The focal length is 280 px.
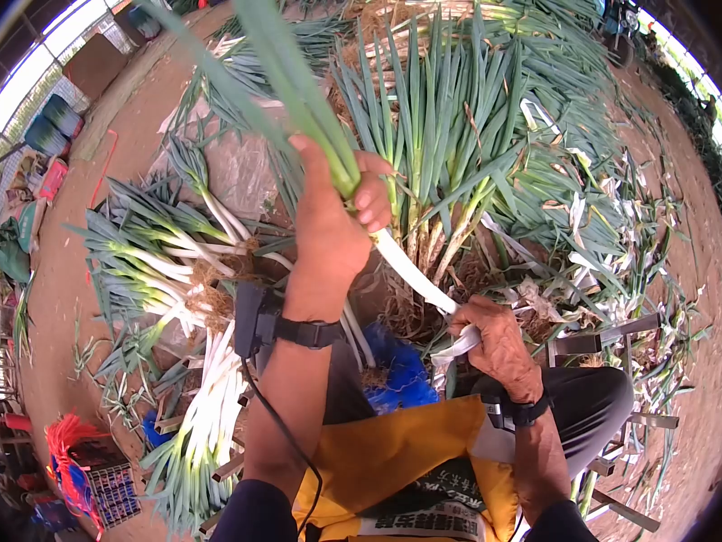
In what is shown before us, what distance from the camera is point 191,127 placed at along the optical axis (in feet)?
3.495

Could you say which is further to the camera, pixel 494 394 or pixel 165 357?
pixel 165 357

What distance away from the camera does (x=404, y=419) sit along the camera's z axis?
0.366 meters

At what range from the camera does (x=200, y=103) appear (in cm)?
110.2

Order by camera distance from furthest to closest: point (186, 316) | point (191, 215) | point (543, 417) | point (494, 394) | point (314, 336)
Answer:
point (191, 215) → point (186, 316) → point (494, 394) → point (543, 417) → point (314, 336)

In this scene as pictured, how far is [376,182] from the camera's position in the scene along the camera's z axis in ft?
0.781

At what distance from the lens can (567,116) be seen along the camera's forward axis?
609 millimetres

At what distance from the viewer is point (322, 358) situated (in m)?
0.261

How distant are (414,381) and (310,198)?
1.889 feet

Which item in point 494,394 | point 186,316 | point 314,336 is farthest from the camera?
point 186,316

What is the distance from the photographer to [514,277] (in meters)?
0.769

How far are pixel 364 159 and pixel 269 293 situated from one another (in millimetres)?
147

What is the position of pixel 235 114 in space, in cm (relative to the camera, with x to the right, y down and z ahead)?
(-57.1, -72.3, 103.9)

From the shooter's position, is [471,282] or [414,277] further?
[471,282]

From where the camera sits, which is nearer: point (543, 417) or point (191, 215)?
point (543, 417)

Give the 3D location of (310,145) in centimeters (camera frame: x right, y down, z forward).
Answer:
(-4.0, -10.2, 20.8)

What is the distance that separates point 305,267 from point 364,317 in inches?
23.14

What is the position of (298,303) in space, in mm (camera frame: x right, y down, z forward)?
(-53, 28, 234)

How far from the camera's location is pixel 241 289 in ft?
0.776

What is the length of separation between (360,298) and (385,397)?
29.4 centimetres

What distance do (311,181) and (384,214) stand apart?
76 mm

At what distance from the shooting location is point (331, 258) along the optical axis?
0.762 ft

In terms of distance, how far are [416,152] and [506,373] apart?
0.617 m
